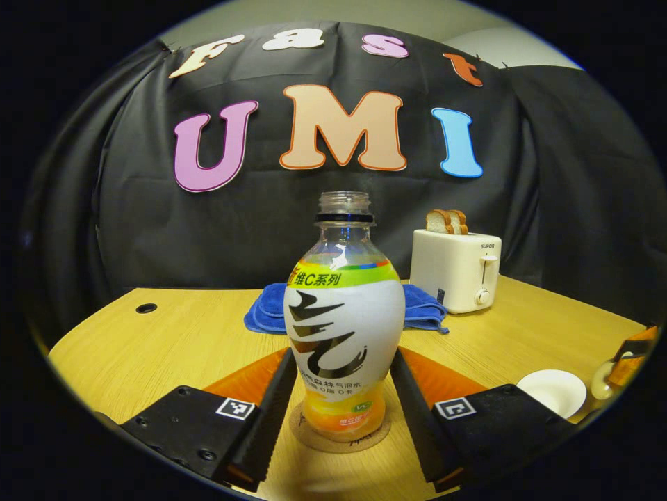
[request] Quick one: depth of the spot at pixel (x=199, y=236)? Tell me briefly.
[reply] Close to 51 cm.
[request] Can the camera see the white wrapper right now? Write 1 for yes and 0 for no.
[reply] 1
